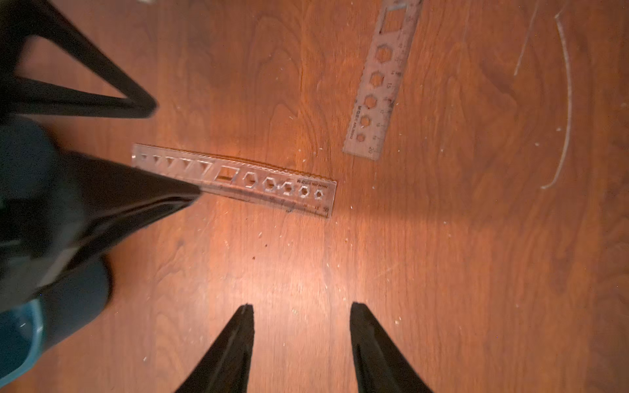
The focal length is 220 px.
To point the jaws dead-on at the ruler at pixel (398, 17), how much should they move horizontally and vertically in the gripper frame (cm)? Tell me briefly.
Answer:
You'd move 7.0 centimeters right and 12.7 centimeters up.
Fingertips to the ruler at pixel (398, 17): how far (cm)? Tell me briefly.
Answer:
Around 20.9 centimeters to the ruler at pixel (398, 17).
